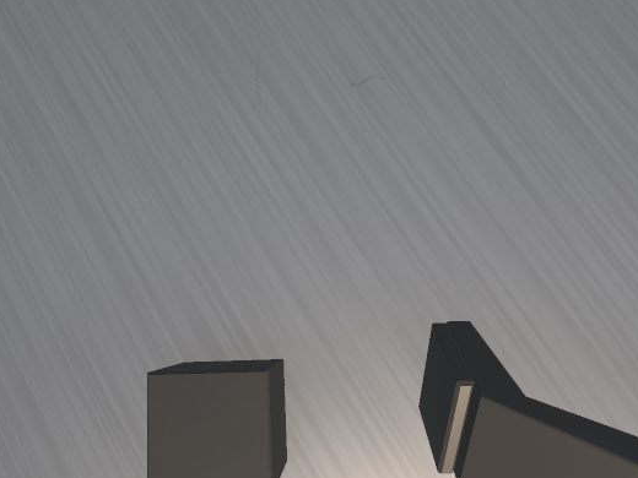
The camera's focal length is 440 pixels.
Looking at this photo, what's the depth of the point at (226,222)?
9.5 centimeters
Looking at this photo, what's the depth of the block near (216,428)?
7.1 centimeters
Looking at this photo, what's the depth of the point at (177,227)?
9.6 centimeters
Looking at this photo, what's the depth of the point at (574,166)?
9.3 centimeters
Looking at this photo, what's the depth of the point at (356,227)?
9.3 centimeters
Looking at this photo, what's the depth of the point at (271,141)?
9.8 centimeters
